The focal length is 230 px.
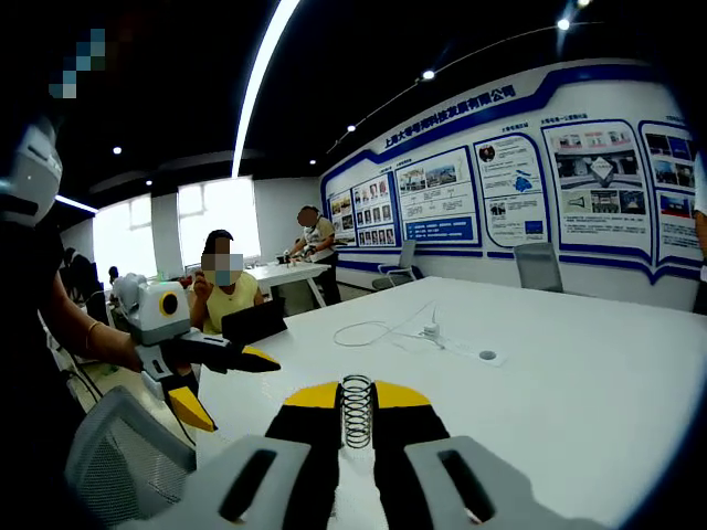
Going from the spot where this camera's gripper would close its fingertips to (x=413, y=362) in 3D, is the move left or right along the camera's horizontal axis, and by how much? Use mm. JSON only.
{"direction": "right", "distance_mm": 120}

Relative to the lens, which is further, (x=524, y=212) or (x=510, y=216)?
(x=510, y=216)

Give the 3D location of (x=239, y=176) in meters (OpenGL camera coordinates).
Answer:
(-2.507, 2.061, -4.142)

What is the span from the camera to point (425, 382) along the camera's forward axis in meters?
0.402

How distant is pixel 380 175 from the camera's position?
3230mm

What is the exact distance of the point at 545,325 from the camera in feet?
1.613

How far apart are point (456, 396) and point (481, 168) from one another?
88.91 inches

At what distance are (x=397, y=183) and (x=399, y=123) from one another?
0.887m

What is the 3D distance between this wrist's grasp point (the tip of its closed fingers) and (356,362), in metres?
0.419

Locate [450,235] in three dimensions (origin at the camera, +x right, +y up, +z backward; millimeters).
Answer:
(1038, 426, -2448)

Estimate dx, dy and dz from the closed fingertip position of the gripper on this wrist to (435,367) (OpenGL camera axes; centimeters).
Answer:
(16.2, -13.8, -32.3)

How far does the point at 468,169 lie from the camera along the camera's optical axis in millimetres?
2019

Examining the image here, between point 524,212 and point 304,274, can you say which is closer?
point 524,212

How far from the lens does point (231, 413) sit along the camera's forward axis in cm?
33.7

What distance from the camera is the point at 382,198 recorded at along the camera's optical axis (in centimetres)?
329.6

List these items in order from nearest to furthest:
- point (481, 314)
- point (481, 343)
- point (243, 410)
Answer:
point (243, 410) < point (481, 343) < point (481, 314)

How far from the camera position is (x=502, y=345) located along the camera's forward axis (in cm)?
46.7

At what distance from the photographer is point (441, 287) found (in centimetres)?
106.0

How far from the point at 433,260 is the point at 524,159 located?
161.5cm

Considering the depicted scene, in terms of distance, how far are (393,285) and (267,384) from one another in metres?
2.473

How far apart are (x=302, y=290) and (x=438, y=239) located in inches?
67.24

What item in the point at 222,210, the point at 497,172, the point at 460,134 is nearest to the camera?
the point at 497,172

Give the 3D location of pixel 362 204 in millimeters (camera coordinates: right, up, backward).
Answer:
(83, 1148, -3761)

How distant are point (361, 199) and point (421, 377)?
143.05 inches

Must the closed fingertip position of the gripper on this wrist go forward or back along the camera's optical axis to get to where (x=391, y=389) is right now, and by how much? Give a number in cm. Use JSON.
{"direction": "back", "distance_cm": 3.2}

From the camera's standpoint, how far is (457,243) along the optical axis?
2.381m

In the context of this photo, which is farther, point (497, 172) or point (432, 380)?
point (497, 172)
